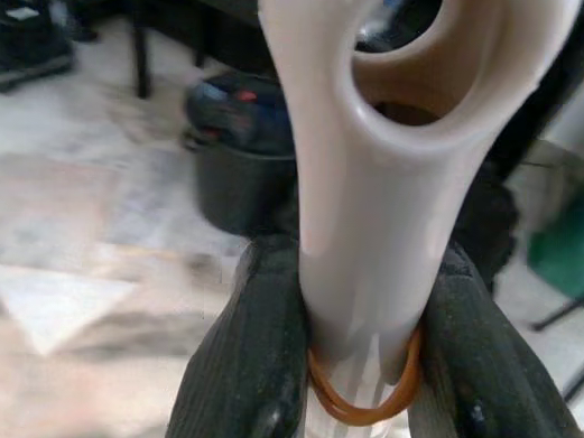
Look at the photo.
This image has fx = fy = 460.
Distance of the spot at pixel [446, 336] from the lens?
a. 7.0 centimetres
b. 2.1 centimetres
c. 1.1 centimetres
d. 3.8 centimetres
a
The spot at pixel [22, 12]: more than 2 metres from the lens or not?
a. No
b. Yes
a
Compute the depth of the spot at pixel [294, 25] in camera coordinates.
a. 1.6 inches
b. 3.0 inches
b
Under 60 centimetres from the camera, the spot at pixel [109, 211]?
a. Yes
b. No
b
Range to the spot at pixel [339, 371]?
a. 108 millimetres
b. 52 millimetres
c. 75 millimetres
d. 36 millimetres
c
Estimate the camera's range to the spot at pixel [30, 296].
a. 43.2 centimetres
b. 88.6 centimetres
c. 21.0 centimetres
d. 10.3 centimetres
b
